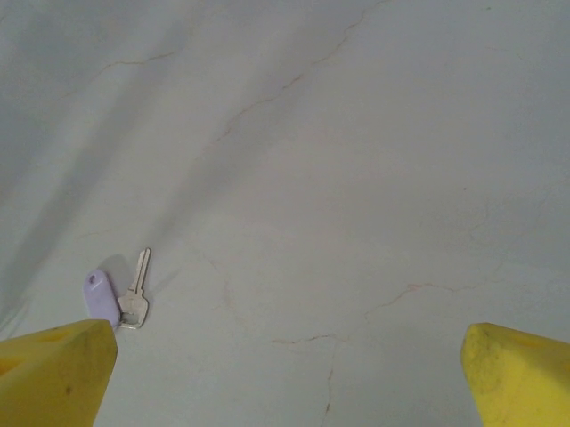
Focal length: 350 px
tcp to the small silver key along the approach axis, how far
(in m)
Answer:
roughly 0.106 m
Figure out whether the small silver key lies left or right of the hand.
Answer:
left
